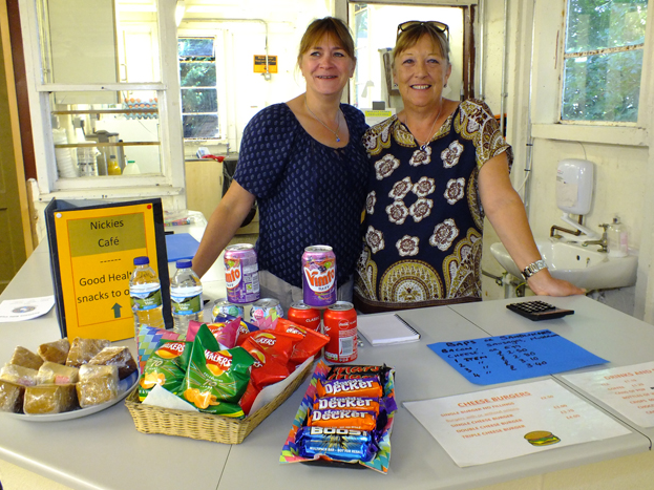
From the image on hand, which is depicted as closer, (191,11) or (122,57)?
(122,57)

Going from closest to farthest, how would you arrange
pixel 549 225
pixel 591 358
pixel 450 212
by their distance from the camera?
1. pixel 591 358
2. pixel 450 212
3. pixel 549 225

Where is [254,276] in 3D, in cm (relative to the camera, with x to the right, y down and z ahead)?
(-17, 7, 135)

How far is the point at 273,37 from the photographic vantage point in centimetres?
669

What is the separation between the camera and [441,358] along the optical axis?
50.7 inches

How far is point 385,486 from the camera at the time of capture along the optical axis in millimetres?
844

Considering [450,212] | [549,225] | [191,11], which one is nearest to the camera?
[450,212]

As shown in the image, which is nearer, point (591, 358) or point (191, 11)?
point (591, 358)

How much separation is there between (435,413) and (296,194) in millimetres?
855

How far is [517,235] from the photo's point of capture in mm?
1687

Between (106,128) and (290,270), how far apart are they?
183 cm

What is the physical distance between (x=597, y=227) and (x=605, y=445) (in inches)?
70.9

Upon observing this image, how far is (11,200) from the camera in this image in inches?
148

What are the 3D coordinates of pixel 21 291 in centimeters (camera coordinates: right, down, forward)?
(-103, 16, 194)

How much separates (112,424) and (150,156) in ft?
7.72

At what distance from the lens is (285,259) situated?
1.76m

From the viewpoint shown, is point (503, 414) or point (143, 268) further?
point (143, 268)

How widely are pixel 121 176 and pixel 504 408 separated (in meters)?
2.64

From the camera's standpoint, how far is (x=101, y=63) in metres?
2.99

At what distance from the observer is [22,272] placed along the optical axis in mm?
2205

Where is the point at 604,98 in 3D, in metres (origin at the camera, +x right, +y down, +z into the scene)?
(1.24, -0.66, 2.51)

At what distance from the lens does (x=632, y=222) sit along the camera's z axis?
2.31 meters

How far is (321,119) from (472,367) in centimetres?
92
